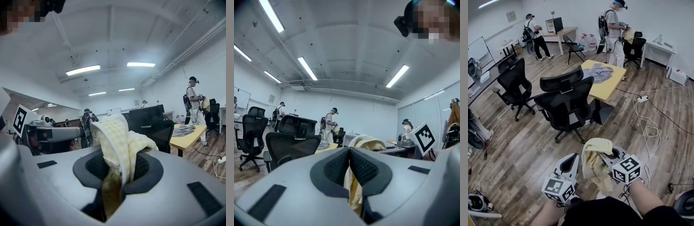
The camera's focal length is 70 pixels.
Farther one, the chair at (154, 128) or the garment at (114, 137)?
The chair.

Let me know the depth of point (125, 105).
5.7 metres.

Is point (167, 109) more than 6.9 metres from where the picture was taken? Return a boolean.
False

Out of point (95, 53) and point (135, 96), which one is the farther away?
Point (135, 96).

